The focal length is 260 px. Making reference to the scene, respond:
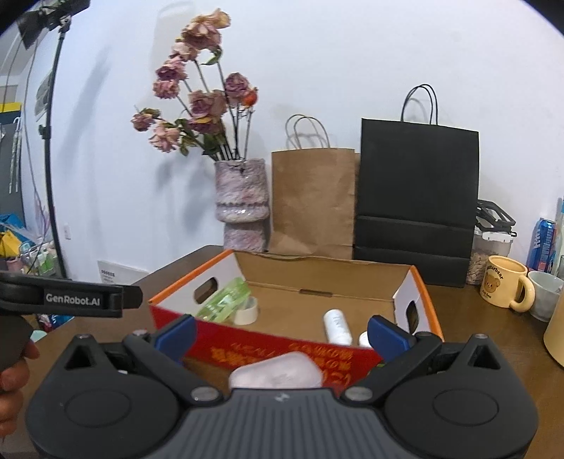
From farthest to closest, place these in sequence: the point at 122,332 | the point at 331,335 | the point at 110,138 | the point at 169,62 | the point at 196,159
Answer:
the point at 110,138, the point at 196,159, the point at 169,62, the point at 122,332, the point at 331,335

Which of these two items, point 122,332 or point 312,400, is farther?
point 122,332

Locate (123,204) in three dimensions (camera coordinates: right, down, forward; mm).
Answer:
(-641, -202, 898)

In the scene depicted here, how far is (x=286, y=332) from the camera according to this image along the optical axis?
1.163 ft

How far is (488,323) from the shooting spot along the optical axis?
0.328 metres

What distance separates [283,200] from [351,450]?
60.4cm

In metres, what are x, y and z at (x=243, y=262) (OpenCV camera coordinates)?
(-0.075, 0.013, 0.487)

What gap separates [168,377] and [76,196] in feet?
4.821

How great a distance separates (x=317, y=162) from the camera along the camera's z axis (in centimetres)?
55.6

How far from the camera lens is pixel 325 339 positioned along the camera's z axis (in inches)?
13.28

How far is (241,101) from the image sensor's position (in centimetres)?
45.5

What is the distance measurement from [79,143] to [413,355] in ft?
4.836

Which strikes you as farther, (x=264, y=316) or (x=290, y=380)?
(x=264, y=316)

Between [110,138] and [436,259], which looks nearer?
[436,259]

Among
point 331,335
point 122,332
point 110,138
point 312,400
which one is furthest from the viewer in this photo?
point 110,138

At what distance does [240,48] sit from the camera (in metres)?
0.565

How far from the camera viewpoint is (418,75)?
450 millimetres

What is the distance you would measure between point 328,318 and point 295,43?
659 mm

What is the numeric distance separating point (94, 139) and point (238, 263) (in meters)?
1.007

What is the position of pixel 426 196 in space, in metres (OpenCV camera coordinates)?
(0.278, -0.114, 0.448)

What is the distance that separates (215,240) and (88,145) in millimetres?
853

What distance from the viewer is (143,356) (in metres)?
0.070

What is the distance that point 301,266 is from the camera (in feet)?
1.493
